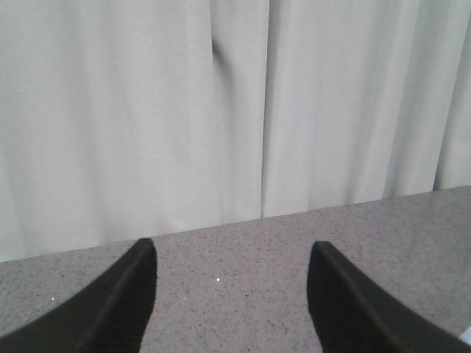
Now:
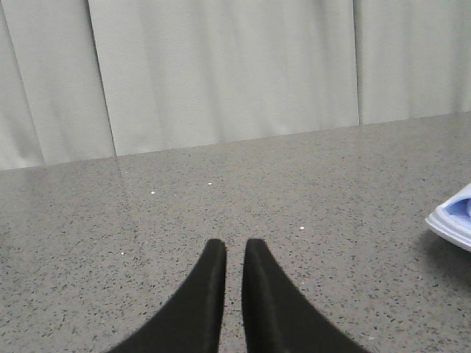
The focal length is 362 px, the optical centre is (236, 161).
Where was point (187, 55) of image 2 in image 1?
[63, 149]
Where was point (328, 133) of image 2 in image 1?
[230, 233]
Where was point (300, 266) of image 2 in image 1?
out of view
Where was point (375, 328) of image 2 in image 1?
out of view
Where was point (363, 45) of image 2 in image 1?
[272, 144]
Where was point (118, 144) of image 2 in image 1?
out of view
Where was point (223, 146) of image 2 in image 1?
[107, 252]
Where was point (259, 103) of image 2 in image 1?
[155, 197]
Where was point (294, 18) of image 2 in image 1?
[202, 113]
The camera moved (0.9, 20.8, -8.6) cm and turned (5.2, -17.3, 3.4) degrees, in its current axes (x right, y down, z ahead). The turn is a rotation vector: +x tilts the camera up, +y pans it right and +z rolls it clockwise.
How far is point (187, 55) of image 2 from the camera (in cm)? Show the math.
In image 1: (63, 149)
Lens distortion: small
With the camera's turn undone = (63, 149) rotated by (-5.2, 17.3, -3.4) degrees = (184, 188)
Disparity in y = 188 − 55 = 133 px
Pixels from centre = 188 − 161 = 27 px
Depth = (focal length × move down − pixels from centre × move ahead) ÷ disparity = (362 × 20.8 − 27 × (-8.6)) ÷ 133 = (7529.6 − (-232.2)) ÷ 133 = 7761.8 ÷ 133 = 58.4 cm
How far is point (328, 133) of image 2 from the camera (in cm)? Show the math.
In image 1: (230, 233)
Lens distortion: small
With the camera's turn undone = (230, 233) rotated by (-5.2, 17.3, -3.4) degrees = (349, 269)
Disparity in y = 269 − 133 = 136 px
Pixels from centre = 269 − 161 = 108 px
Depth = (focal length × move down − pixels from centre × move ahead) ÷ disparity = (362 × 20.8 − 108 × (-8.6)) ÷ 136 = (7529.6 − (-928.8)) ÷ 136 = 8458.4 ÷ 136 = 62.2 cm
